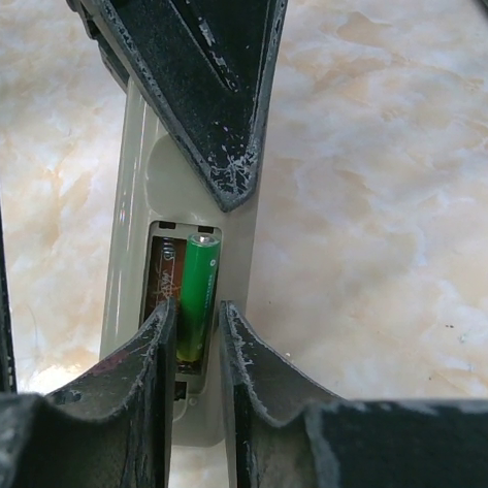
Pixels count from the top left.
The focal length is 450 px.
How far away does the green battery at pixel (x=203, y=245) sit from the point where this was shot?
14.1 cm
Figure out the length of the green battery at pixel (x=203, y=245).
4.4 cm
